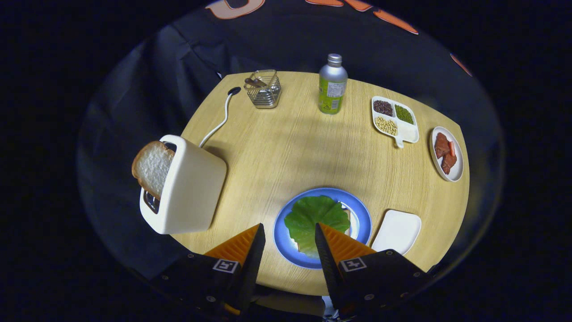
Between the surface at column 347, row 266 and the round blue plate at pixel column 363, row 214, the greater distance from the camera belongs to the round blue plate at pixel column 363, row 214.
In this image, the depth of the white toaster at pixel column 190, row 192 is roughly 23.1 centimetres.
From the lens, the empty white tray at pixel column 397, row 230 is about 24.6 centimetres away.
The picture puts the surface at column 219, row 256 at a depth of 7.5 centimetres.
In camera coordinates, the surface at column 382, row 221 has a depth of 26.9 centimetres.
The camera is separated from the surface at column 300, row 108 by 39.4 centimetres.
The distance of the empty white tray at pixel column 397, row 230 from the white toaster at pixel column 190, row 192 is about 46.4 centimetres.
